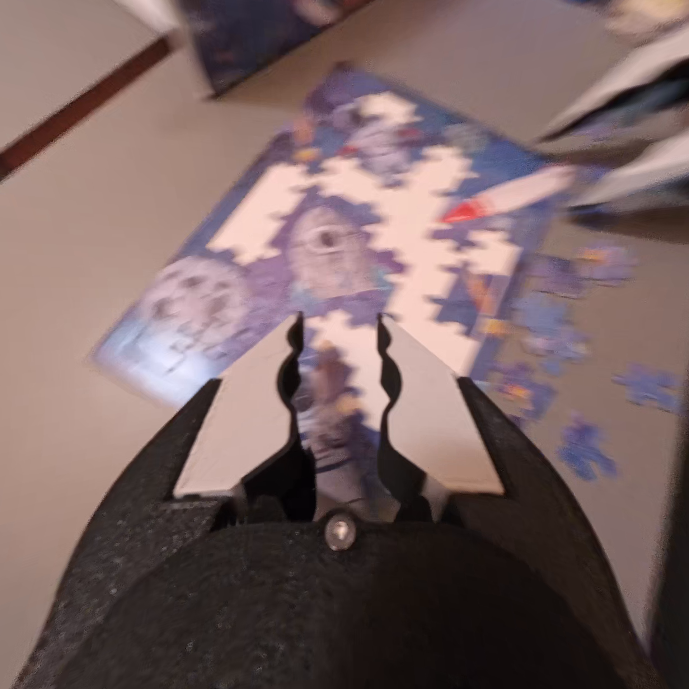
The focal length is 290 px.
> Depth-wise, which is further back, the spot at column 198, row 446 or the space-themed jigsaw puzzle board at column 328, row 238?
I'd go with the space-themed jigsaw puzzle board at column 328, row 238.
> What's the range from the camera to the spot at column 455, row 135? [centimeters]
I'd say 23.6 cm.
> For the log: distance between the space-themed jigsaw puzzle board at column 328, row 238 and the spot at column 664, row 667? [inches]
About 11.5 in, straight-line.
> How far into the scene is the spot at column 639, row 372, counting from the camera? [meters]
It's 0.193 m away.
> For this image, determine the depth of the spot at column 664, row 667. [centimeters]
14.2 cm.
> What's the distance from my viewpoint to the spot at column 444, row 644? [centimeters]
Its depth is about 4.0 cm.
